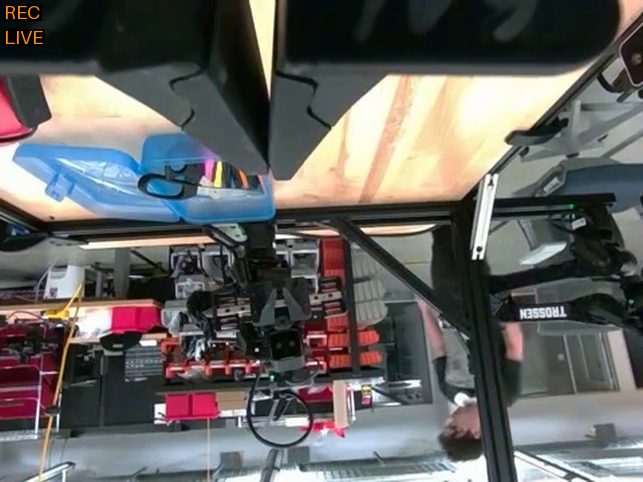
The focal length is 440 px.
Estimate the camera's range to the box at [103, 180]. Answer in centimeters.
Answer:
58.1
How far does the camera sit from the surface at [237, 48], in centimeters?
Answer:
7.5
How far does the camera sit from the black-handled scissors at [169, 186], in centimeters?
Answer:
52.1
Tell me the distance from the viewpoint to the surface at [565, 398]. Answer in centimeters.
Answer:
488.9
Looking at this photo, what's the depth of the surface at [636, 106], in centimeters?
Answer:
204.3
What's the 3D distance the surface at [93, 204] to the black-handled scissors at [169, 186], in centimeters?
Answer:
19.2
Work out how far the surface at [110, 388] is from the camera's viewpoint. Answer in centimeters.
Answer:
437.4
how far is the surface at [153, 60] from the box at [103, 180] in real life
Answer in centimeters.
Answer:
60.6
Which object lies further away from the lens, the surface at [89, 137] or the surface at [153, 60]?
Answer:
surface at [89, 137]
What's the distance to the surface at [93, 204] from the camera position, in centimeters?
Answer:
63.4
